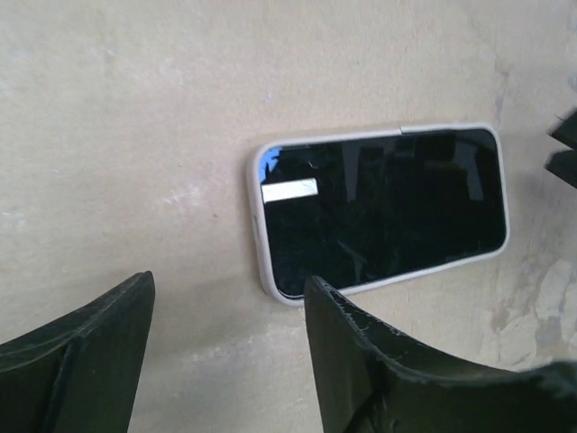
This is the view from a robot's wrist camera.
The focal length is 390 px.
How far off are the gripper fingertips from the phone at pixel (379, 205) in millimeters? 92 millimetres
Does the white case at pixel (443, 126) sit on the left-hand side of the gripper in this picture? no
Along the line the hand is pointing, how far ahead of the fingertips does the white case at pixel (443, 126) lie in millimeters? 95 millimetres
